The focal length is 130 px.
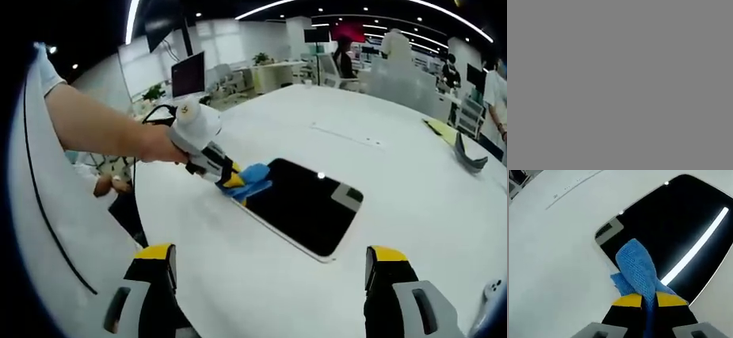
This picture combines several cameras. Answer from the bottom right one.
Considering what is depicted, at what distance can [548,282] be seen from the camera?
0.18 meters

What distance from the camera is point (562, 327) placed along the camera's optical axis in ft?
0.48

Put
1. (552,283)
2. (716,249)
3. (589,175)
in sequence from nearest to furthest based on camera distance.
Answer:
(716,249) < (552,283) < (589,175)

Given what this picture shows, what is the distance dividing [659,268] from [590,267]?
9.2cm

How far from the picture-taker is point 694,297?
0.11m

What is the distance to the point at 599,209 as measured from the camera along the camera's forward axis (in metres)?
0.22

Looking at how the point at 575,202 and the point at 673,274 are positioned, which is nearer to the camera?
the point at 673,274

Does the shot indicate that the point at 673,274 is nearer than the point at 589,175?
Yes

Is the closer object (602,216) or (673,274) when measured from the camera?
(673,274)

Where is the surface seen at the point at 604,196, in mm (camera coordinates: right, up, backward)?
(-36, 112, -234)

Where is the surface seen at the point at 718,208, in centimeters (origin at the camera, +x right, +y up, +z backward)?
(15.2, 7.0, -14.8)

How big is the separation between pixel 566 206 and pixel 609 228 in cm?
15.2

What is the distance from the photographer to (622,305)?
0.09m

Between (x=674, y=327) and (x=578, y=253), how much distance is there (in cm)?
16.4

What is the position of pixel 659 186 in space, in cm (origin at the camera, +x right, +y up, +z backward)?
(7.0, 12.9, -20.9)

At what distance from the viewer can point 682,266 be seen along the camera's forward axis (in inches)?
5.22

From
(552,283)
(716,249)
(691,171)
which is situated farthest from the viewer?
(691,171)

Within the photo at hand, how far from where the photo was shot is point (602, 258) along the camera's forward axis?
0.567 feet

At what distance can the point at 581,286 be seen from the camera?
6.46 inches

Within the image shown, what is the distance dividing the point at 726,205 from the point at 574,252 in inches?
10.29

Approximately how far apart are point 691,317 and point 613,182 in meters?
0.28

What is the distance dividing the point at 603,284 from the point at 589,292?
0.02 m

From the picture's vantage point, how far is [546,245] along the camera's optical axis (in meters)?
0.22
